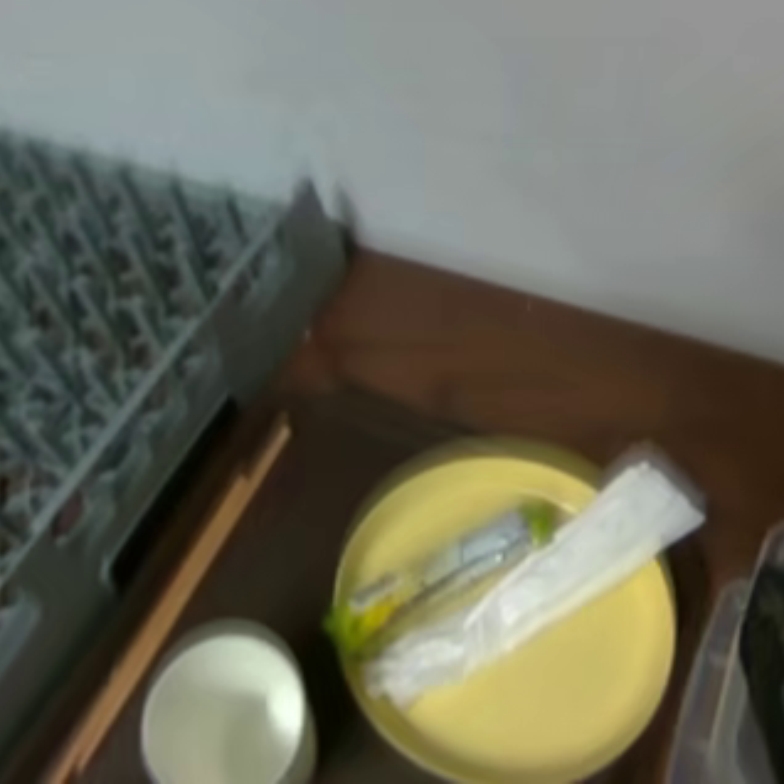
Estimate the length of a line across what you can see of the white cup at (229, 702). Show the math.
Physical size ≈ 7.6 cm
Edge pixels: (146, 702), (304, 702)
Size in the image = 304 − 146 = 158 px
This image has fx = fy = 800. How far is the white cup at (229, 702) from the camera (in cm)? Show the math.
Distance = focal length × physical size ÷ size in the image = 800 × 7.6 ÷ 158 = 38.5 cm
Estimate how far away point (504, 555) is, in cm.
45.0
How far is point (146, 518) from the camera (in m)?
0.51
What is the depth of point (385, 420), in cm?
54.9
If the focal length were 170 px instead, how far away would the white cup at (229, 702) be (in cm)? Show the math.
Distance = focal length × physical size ÷ size in the image = 170 × 7.6 ÷ 158 = 8.2 cm
